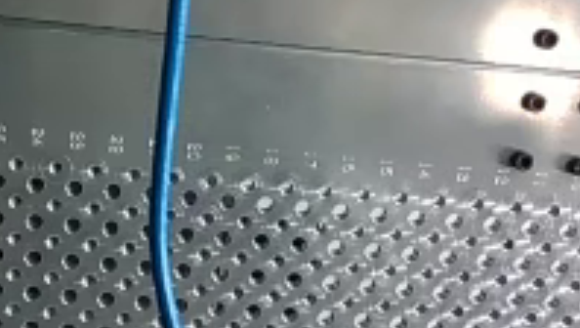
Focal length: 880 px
The point at <98, 194> is how far from the camera, in centimetres? Number only.
45.0

depth of the point at <514, 262>
Report lengths in centimetres. Number only.
48.1

Distance of the point at <285, 224> from the lens, in centimetres? Number only.
46.6

Check whether the distance from the camera to the point at <423, 68> exceeds 20 cm. (yes/no)
yes

Along the viewing direction, how far away is the point at <517, 174>, in centimetres? Number only.
47.1

Estimate, in the real 3D scene, the distance from the point at <285, 224> to the point at <575, 42>. Report lengths in centimetres. Number only.
16.8

